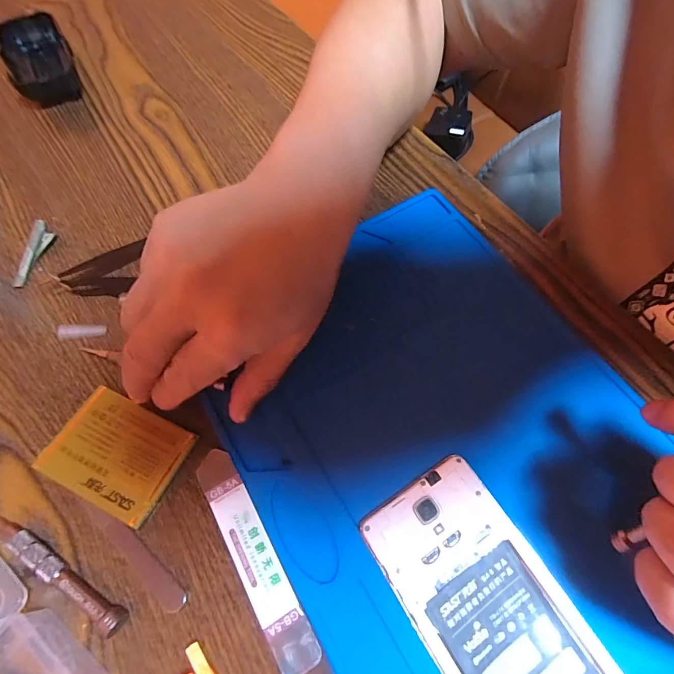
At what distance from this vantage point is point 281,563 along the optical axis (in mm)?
210

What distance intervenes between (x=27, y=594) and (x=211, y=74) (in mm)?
424

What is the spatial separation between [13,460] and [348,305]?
0.716ft

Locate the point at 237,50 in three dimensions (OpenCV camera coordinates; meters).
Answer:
(-0.098, -0.293, 0.412)

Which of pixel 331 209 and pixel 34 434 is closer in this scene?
pixel 331 209

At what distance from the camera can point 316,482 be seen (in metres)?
0.225

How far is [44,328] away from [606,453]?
1.216ft

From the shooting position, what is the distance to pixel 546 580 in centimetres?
19.1

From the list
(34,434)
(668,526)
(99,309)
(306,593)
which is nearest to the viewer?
(668,526)

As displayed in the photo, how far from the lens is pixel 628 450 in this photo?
21.7 cm

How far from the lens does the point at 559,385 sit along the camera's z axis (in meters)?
0.236

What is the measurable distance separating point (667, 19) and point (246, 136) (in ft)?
0.996

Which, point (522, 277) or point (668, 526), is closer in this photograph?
point (668, 526)

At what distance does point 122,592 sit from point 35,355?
0.161 metres

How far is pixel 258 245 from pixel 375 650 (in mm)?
205

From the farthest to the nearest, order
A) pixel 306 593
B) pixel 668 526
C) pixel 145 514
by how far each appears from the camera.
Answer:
pixel 145 514, pixel 306 593, pixel 668 526

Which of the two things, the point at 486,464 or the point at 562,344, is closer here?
the point at 486,464

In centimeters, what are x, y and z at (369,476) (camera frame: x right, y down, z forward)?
(2.1, 8.1, 22.4)

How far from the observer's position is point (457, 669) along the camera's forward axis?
179mm

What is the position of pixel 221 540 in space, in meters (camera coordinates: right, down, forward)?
(-0.060, 0.110, 0.217)

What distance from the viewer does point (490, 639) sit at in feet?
0.599

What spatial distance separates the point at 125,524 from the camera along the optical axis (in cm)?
22.2

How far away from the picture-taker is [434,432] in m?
0.232
